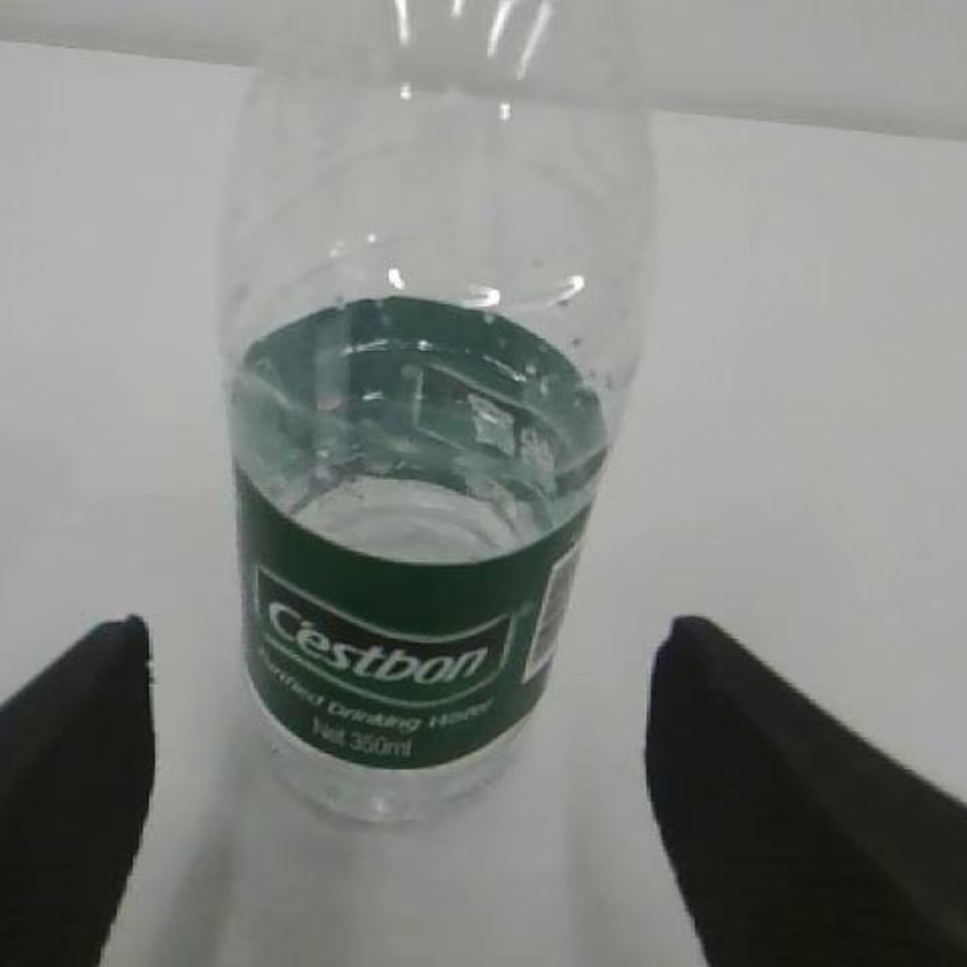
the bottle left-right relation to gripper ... right
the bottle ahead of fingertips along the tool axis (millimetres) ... 247
